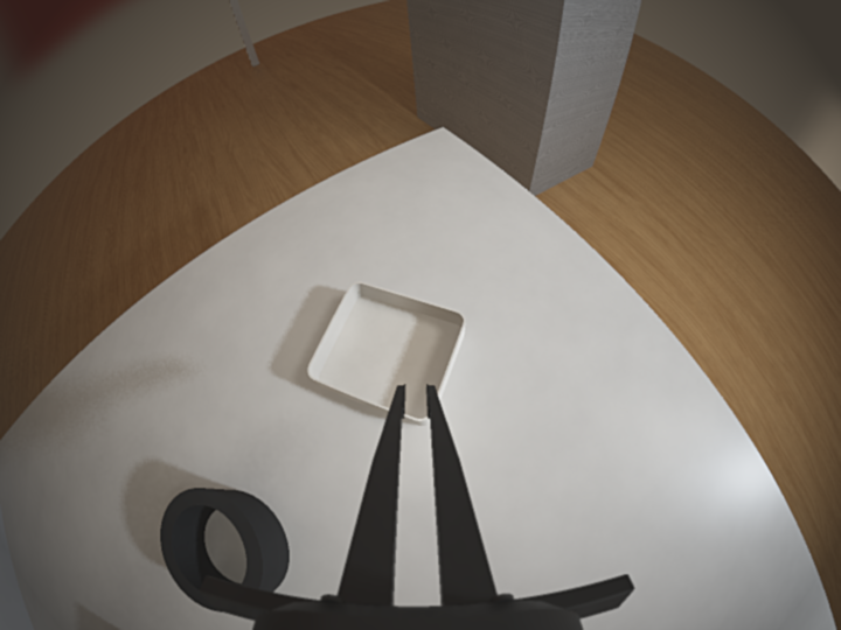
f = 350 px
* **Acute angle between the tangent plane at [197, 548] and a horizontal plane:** 90°
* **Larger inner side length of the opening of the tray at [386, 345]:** 4.2in
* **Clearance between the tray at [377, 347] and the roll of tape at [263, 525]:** 4.6in
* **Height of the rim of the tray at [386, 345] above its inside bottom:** 0.9in
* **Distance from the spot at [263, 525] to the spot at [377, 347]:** 7.1in
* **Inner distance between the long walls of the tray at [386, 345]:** 3.7in
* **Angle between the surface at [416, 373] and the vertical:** 90°
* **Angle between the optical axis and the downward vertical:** 27°
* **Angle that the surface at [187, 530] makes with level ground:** 90°
